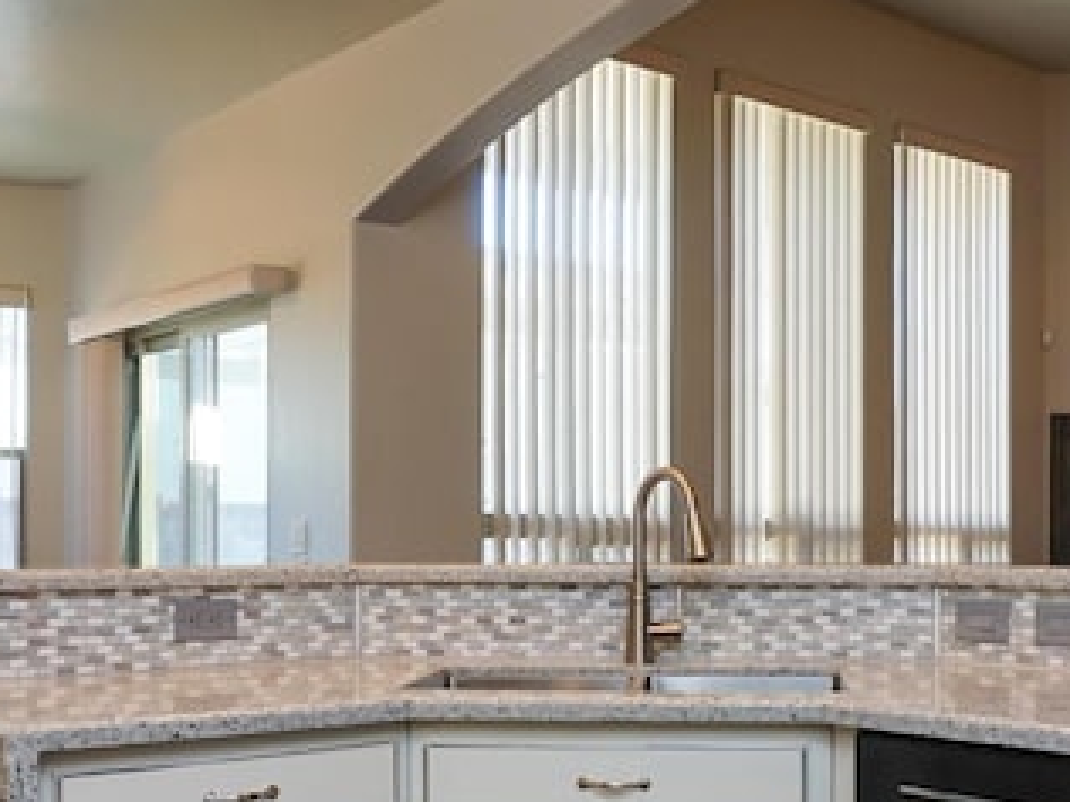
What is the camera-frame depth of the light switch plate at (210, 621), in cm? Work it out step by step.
Opposite edges: (173, 618), (239, 618)
Physical size parallel to the image plane ~ 12.2 cm
Size in the image = 239 - 173 = 66 px
Focal length ~ 1500 px
Distance = focal length * physical size / size in the image = 1500 * 12.2 / 66 = 277.3 cm
